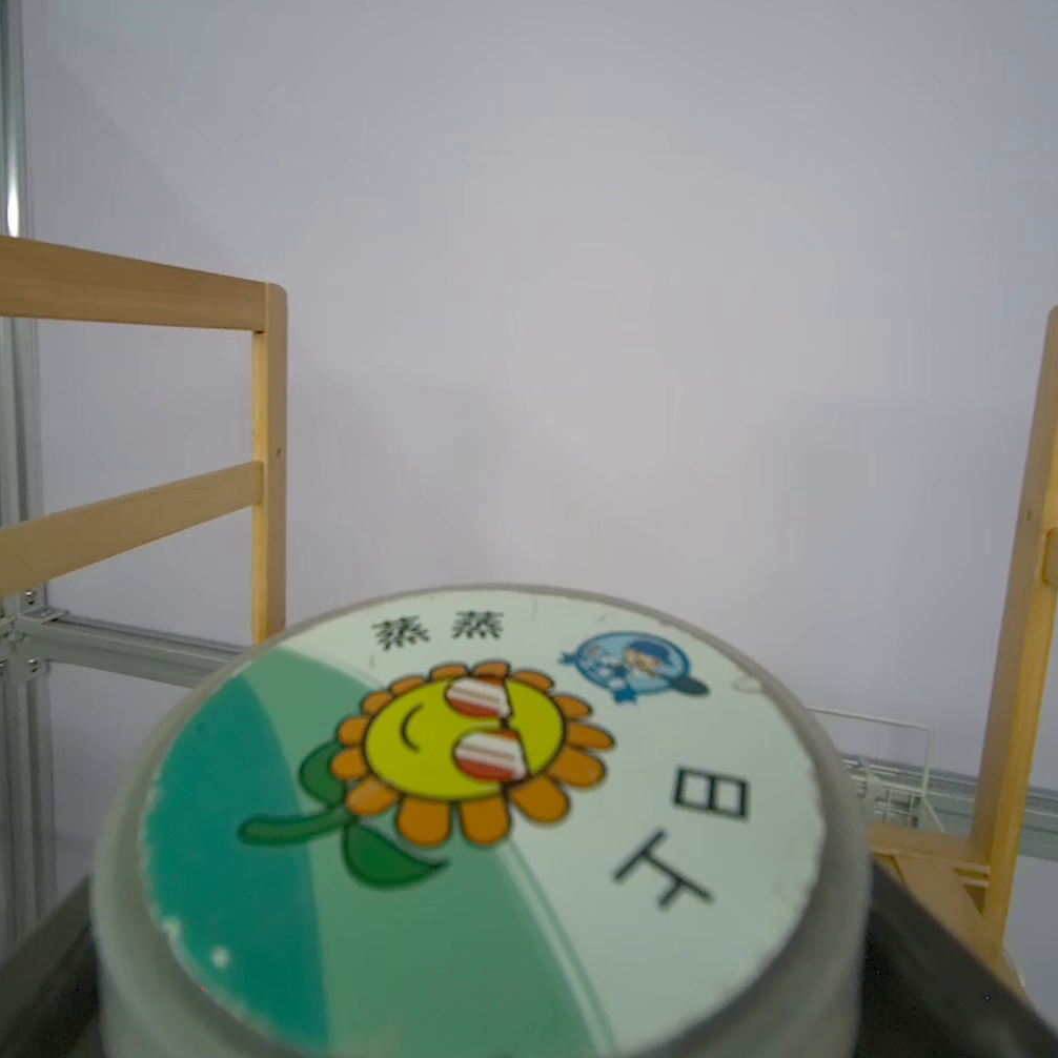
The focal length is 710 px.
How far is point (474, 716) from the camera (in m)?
0.083
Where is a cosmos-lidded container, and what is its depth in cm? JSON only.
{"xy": [483, 853], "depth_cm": 6.5}
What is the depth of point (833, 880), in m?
0.063
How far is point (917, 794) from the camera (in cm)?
46.0
